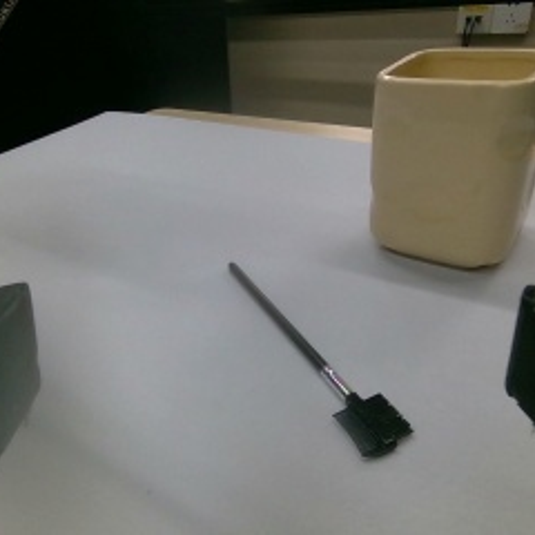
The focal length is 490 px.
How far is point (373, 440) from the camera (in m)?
0.196
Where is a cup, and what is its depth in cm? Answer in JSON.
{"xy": [458, 157], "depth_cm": 25.0}
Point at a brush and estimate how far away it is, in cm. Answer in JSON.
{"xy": [302, 339], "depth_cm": 25.1}
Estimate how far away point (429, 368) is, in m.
0.228
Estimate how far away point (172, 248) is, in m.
0.354
